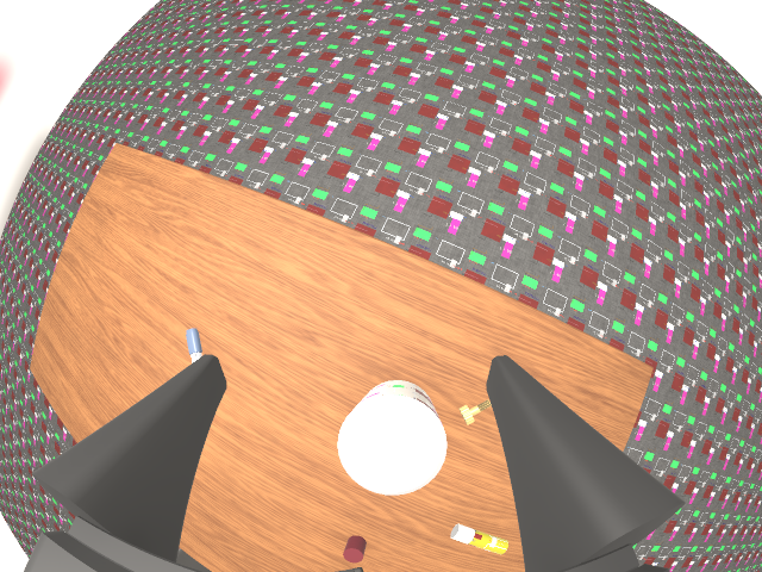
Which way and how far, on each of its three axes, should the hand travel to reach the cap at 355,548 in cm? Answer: left by 1.7 centimeters; down by 28.0 centimeters; forward by 3.1 centimeters
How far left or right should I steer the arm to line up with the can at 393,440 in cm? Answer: right by 1.8 centimeters
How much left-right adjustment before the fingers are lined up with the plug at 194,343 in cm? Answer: left by 20.3 centimeters
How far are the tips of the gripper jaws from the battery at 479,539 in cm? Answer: approximately 30.0 centimeters
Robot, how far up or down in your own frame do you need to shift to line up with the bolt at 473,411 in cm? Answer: down by 16.3 centimeters
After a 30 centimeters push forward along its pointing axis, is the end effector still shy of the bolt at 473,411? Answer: nope
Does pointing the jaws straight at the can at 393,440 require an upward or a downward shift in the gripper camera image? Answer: down
